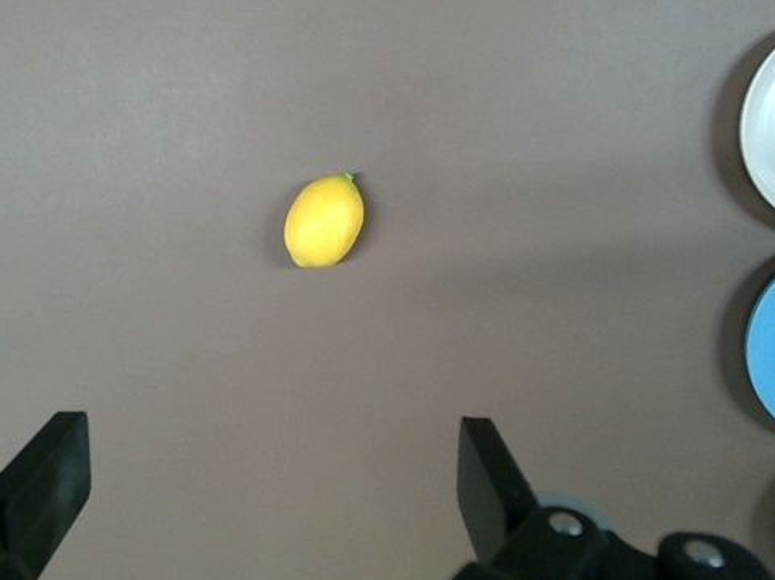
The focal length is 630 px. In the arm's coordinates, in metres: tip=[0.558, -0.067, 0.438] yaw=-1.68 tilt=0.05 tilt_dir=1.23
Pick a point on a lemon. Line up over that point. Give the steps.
Lemon: pixel (323, 222)
Where the gripper would land: (326, 248)
Offset right in the picture ≈ -0.003 m
Offset up in the picture ≈ 0.023 m
Picture right, in the arm's axes = (cos(yaw), sin(yaw)) = (cos(-1.68), sin(-1.68)) = (-0.109, -0.994)
Picture up, in the arm's axes = (-sin(yaw), cos(yaw)) = (0.994, -0.109)
Move = offset right × picture right + offset up × picture up = -0.003 × (-0.109, -0.994) + 0.023 × (0.994, -0.109) = (0.023, 0.000) m
Goal = tip + move = (0.558, -0.067) + (0.023, 0.000) = (0.581, -0.067) m
Distance to move = √(0.023² + 0.000²) = 0.023 m
Lined up already (within 0.02 m)? 0.023 ≥ 0.02, so no
